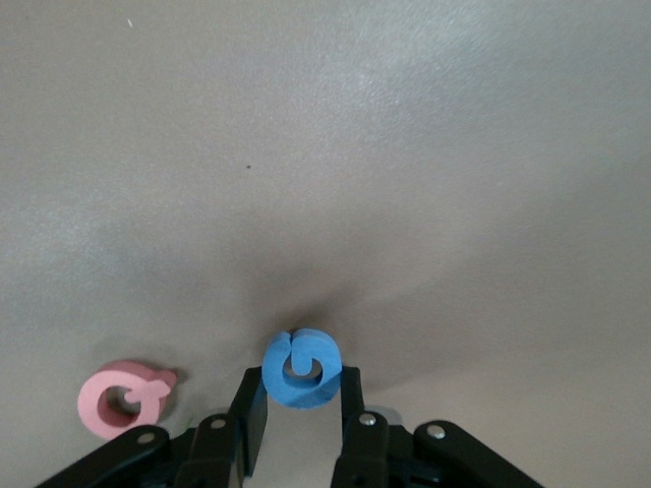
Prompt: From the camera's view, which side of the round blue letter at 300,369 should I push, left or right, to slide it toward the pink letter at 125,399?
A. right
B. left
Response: A

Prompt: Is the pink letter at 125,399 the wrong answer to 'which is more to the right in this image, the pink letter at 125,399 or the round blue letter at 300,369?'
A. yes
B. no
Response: A

